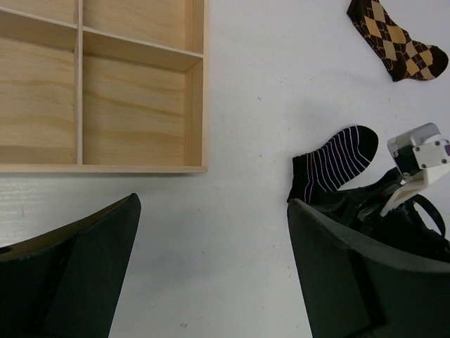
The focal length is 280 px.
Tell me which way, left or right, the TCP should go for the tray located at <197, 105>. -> left
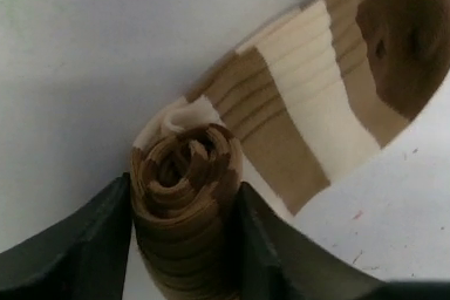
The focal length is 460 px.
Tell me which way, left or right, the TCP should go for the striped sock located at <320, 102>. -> right
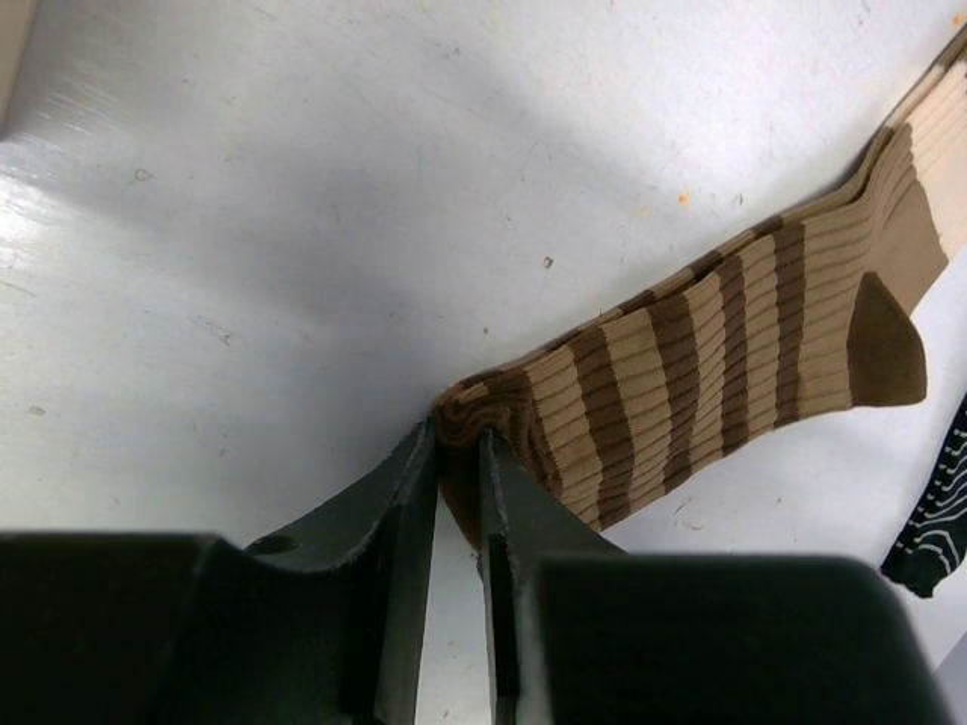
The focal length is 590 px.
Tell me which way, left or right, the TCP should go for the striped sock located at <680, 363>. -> right
